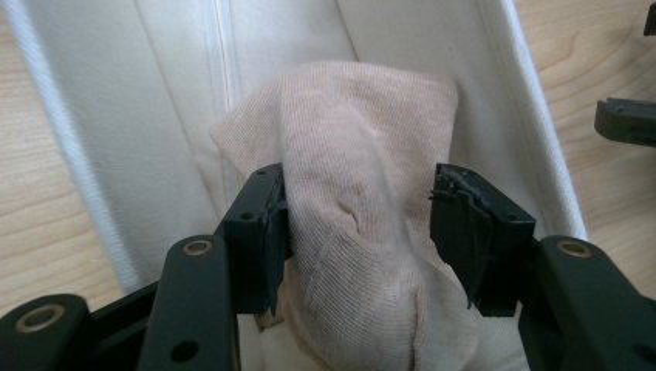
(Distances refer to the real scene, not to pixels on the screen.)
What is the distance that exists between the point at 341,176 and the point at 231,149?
6.0 cm

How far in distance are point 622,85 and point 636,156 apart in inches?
1.96

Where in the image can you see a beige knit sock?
(364,201)

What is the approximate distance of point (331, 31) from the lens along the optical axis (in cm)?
17.2

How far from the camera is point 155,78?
142mm

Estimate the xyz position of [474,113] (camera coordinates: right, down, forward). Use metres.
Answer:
(0.048, -0.024, 0.110)

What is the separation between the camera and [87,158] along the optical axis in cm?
6.6

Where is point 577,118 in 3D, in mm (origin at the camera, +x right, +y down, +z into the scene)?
(164, -45, 219)

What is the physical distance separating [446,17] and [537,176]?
0.057 m

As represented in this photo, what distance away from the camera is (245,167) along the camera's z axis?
134 mm

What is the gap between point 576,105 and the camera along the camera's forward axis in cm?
21.9

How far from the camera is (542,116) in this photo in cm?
8.6

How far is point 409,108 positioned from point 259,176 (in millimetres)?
52

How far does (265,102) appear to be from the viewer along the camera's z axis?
12.6 cm

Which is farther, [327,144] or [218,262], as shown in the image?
[327,144]

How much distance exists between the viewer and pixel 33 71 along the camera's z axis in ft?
0.203

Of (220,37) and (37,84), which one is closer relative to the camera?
(37,84)

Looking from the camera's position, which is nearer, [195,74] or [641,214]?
[195,74]
